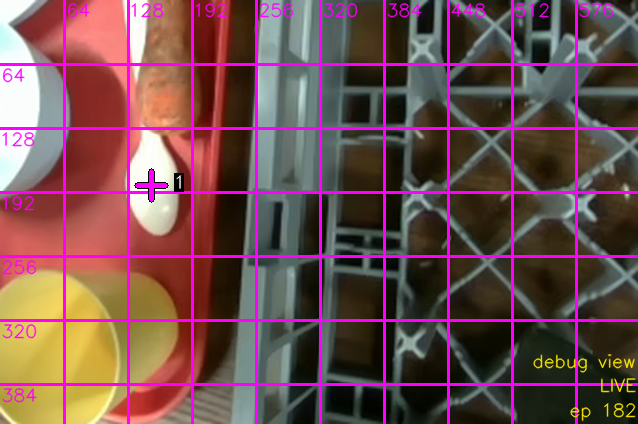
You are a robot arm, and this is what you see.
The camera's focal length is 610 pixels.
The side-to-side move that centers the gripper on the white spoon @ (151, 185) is 5.2 centimeters left.
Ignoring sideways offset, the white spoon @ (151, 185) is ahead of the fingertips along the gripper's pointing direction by 23.5 centimeters.
